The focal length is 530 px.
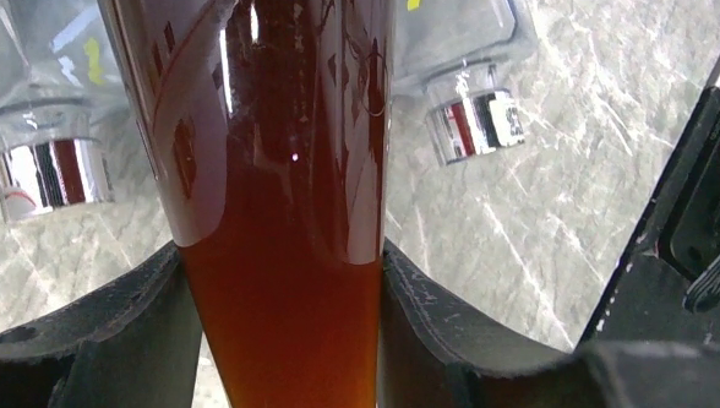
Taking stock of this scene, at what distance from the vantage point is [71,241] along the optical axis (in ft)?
0.738

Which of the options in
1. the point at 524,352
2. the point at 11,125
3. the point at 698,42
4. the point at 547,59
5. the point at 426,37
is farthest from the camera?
the point at 698,42

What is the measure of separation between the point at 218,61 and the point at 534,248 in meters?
0.245

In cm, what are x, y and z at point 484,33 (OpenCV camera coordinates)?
(4.3, -6.0, 18.7)

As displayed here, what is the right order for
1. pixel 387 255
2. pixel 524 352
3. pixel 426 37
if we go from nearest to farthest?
pixel 524 352
pixel 387 255
pixel 426 37

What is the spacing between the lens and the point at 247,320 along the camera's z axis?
0.347 feet

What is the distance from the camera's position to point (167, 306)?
0.098m

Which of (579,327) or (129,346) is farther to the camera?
(579,327)

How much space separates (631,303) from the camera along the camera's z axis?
0.313 meters

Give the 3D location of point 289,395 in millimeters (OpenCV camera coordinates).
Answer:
(-15, 40, 111)

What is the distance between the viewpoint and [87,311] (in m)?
0.084

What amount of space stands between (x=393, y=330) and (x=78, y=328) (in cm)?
5.7

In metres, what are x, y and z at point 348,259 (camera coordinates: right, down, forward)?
(-0.003, 0.011, 0.108)

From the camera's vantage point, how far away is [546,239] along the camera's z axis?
11.83 inches

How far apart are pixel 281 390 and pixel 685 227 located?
0.293 m

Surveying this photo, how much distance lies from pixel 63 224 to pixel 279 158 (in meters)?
0.175

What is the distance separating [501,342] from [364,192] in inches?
1.69

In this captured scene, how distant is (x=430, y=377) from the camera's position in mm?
75

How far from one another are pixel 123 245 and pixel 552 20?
0.269 m

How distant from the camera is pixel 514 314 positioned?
290mm

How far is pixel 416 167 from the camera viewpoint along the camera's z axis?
0.281m

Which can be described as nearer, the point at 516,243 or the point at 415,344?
the point at 415,344

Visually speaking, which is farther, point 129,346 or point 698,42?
point 698,42
